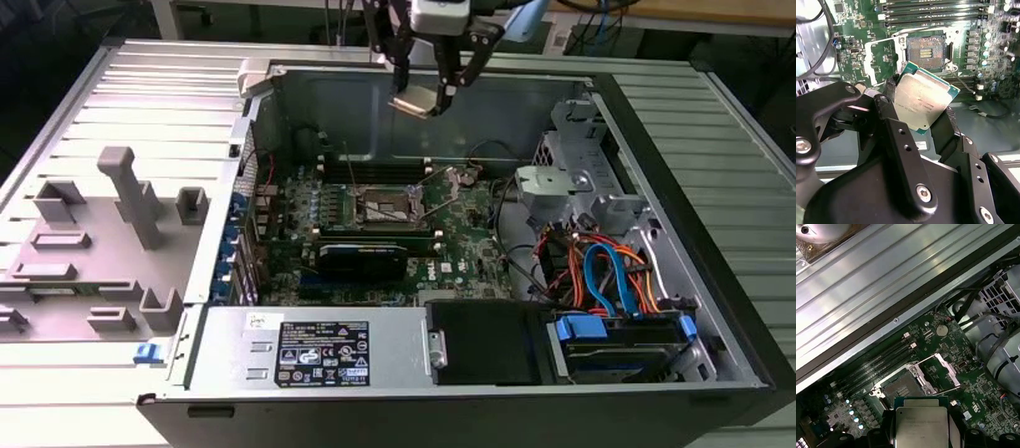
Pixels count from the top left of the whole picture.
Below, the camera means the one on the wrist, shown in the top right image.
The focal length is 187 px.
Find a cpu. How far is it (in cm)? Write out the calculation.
Position in the image: (923, 96)
Endpoints: (897, 77), (940, 113)
Span in pixels = sqrt((940 - 897)^2 + (113 - 77)^2) = 56 px
Real span: about 4.6 cm
Distance from the camera = focal length * real span / span in pixels = 187 * 4.6 / 56 = 15.4 cm
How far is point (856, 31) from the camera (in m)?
0.277
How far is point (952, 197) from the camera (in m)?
0.078
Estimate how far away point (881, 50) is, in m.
0.291
